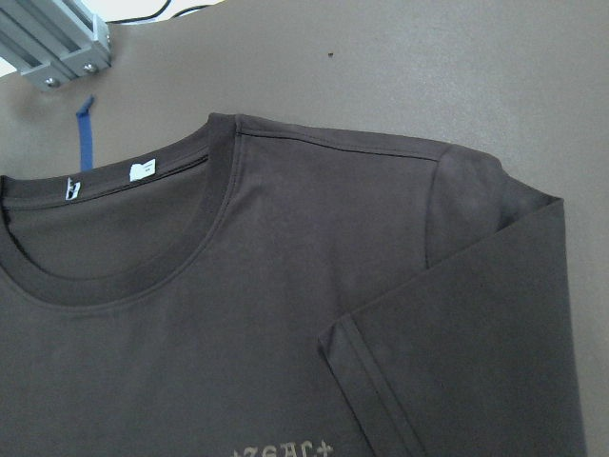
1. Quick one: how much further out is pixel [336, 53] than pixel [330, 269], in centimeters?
4.5 cm
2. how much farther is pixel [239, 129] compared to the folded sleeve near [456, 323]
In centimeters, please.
6.5 cm
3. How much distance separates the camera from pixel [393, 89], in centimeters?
27.5 cm
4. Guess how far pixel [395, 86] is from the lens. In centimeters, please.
27.5 cm
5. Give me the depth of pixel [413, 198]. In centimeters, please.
24.9 cm
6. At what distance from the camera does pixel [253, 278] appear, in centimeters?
25.7 cm
